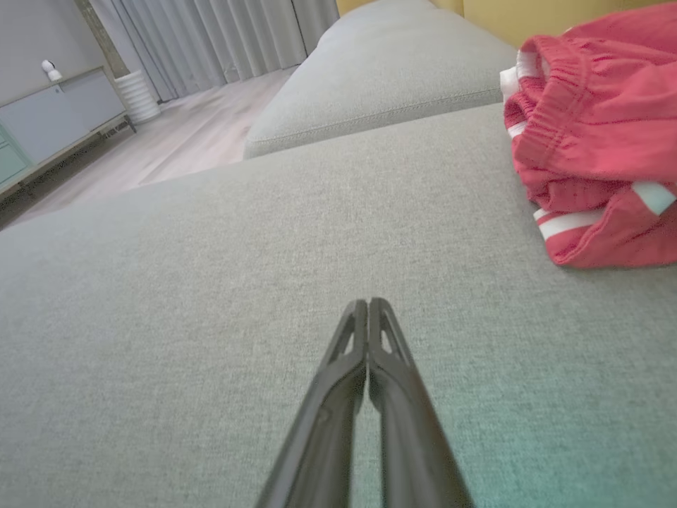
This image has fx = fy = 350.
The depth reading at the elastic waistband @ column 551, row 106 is 15.6 centimetres.
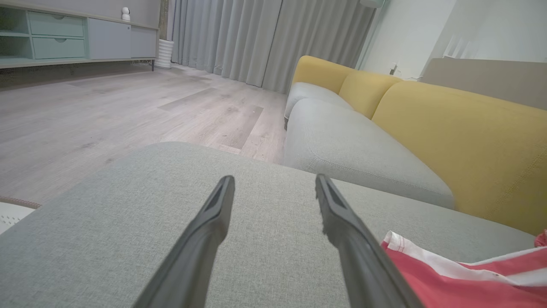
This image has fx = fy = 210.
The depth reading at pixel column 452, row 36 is 148.6 centimetres.
